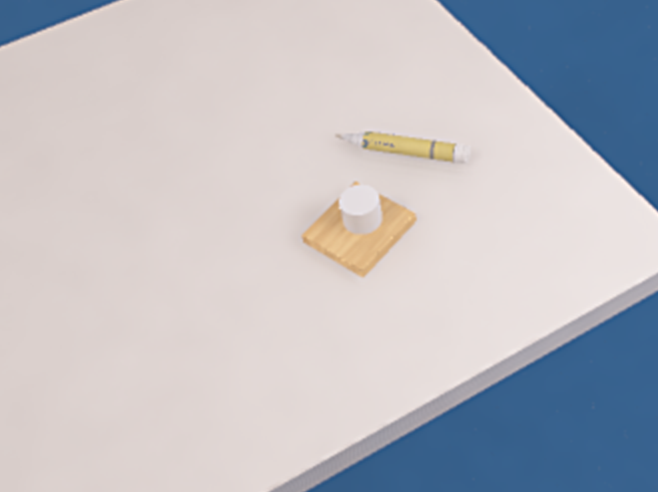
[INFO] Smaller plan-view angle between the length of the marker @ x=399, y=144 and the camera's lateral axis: 19°
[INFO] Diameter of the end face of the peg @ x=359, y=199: 3 centimeters
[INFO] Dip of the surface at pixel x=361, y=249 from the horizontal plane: 1°
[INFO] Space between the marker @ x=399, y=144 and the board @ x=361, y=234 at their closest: 4 centimeters
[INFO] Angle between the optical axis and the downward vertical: 39°
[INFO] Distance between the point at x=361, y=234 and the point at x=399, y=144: 10 centimeters
